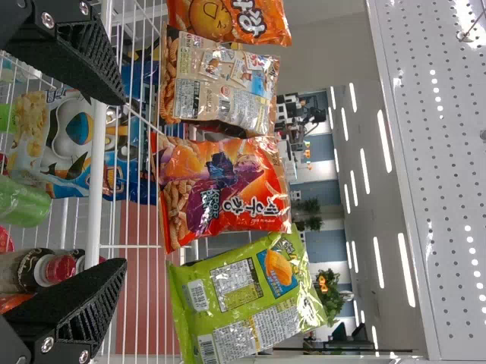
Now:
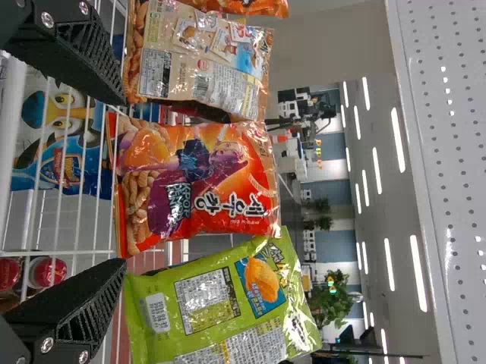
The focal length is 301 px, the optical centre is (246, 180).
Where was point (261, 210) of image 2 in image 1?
[276, 210]
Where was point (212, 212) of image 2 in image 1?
[237, 213]
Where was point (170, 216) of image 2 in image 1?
[203, 217]
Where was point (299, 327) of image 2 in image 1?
[309, 306]
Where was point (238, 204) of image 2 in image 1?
[258, 206]
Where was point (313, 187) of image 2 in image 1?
[302, 188]
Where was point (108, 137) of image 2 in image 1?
[150, 153]
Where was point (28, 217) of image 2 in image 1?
[65, 221]
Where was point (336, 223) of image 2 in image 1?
[326, 223]
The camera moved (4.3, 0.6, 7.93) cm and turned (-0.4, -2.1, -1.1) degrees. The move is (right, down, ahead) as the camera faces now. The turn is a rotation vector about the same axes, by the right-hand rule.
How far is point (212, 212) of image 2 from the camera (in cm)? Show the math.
In image 1: (237, 213)
Lens distortion: small
Without the rotation = (237, 213) rotated by (0.4, 2.1, 1.1) degrees = (247, 211)
Shift in x = 247 - 212 = 35 px
Pixels from centre = 247 - 246 = 1 px
Depth = (focal length * move right - pixels from centre * move ahead) / shift = (301 * 4.3 - 1 * 7.93) / 35 = (1294.3 - 7.93) / 35 = 1286.37 / 35 = 36.8 cm
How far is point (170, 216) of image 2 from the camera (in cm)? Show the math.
In image 1: (203, 217)
Lens distortion: small
Without the rotation = (203, 217) rotated by (0.4, 2.1, 1.1) degrees = (214, 214)
Shift in x = 214 - 170 = 44 px
Pixels from centre = 214 - 246 = -32 px
Depth = (focal length * move right - pixels from centre * move ahead) / shift = (301 * 4.3 - (-32) * 7.93) / 44 = (1294.3 - (-253.76)) / 44 = 1548.06 / 44 = 35.2 cm
